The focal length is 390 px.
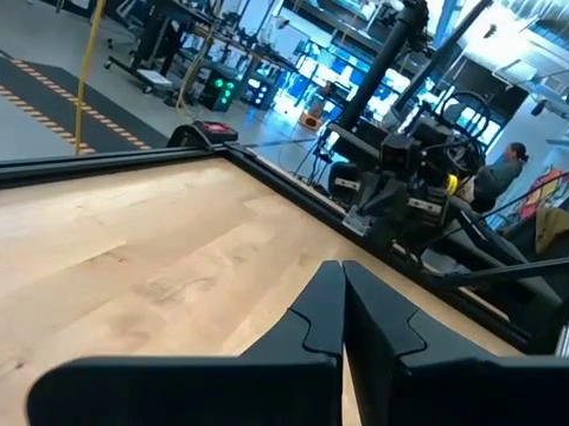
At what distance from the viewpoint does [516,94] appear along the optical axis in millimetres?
4831

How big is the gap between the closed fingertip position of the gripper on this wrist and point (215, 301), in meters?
0.295

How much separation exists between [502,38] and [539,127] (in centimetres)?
124.3

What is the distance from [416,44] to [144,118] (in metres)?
2.930

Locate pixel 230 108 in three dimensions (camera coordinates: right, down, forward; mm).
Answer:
(-694, -1359, 5031)

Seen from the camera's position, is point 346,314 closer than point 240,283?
Yes

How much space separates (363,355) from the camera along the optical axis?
7.9 cm

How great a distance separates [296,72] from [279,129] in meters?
0.784

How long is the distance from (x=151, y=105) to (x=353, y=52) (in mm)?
2641

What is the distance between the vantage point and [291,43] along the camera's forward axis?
498.2 cm

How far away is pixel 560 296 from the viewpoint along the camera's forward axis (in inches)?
40.44

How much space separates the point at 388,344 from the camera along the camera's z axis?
0.062 metres

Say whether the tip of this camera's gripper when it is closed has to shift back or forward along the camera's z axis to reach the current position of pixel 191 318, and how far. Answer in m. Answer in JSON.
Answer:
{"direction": "forward", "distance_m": 0.236}

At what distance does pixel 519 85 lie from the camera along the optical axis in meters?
4.790

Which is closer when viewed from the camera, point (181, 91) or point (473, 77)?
point (181, 91)

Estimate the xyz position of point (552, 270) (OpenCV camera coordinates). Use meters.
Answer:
(0.482, 0.103, 0.661)

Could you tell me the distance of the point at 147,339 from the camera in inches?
11.85

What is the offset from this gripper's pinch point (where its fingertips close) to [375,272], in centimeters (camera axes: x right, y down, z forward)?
(14.6, 8.6, 56.6)

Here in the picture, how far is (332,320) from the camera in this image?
7.1cm

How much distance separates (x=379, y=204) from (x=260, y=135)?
4.192 m

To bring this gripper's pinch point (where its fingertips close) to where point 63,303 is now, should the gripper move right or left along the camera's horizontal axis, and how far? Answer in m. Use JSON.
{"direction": "left", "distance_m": 0.180}

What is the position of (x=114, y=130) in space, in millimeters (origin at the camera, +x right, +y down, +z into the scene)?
(-1288, -624, 2969)

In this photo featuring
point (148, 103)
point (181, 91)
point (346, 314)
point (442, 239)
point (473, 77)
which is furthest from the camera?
point (473, 77)

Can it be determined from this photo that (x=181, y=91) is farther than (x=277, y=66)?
No

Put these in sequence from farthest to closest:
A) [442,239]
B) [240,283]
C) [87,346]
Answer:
[442,239] > [240,283] > [87,346]

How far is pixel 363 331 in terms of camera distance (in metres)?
0.078

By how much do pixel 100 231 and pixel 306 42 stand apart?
510.0 cm
